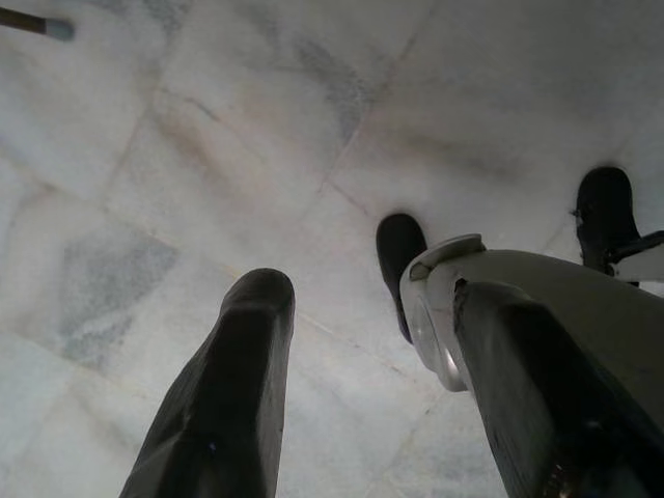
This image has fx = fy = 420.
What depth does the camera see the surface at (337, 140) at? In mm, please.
The depth is 614 millimeters.
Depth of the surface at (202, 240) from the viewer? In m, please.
Depth: 0.651 meters.
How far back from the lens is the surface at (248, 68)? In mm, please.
610 millimeters, roughly.
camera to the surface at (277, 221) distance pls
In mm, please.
It's roughly 637 millimeters from the lens.
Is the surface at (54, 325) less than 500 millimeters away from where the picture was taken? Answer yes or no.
No
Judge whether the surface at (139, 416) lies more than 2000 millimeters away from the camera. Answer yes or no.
No
